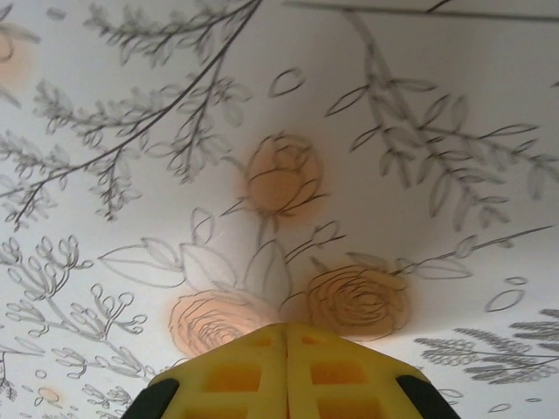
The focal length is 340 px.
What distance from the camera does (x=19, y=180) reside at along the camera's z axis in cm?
8.9

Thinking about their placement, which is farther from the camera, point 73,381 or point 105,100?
point 73,381

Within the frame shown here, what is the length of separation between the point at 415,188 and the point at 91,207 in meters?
0.08

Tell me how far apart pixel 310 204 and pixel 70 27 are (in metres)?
0.06

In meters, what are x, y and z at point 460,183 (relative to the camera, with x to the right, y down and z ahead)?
(0.036, -0.005, 0.069)

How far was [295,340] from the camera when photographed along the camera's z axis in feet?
0.26

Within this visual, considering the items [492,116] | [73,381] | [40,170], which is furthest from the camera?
[73,381]

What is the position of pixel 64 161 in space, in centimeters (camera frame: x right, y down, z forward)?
(-5.4, -1.2, 8.4)

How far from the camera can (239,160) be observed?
0.07 meters

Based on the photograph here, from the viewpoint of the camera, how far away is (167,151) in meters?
0.08

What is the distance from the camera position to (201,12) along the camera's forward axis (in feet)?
0.20

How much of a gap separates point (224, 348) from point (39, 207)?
0.07 meters

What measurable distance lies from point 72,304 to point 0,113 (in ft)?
0.20

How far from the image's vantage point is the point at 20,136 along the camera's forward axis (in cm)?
8.3

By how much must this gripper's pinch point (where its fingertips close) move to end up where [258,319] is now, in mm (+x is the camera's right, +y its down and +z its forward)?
(-8, -4, 4)

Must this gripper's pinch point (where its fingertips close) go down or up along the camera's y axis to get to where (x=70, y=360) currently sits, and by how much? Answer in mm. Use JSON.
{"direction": "down", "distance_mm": 21}

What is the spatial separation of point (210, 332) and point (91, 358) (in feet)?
0.18

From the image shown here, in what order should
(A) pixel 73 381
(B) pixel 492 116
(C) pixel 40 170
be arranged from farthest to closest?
(A) pixel 73 381
(C) pixel 40 170
(B) pixel 492 116

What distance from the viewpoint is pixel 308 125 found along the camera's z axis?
6.9 cm

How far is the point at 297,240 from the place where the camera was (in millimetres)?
82

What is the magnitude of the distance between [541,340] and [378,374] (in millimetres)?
49

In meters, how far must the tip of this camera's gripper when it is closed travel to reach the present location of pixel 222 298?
0.02

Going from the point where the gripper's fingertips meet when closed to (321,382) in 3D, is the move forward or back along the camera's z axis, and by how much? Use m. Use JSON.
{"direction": "back", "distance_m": 0.021}

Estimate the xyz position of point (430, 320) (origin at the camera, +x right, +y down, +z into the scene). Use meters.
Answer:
(0.038, 0.028, 0.086)

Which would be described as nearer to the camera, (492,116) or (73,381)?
(492,116)

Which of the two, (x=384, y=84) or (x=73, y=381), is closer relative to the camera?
(x=384, y=84)

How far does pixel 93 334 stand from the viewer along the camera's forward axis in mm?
115
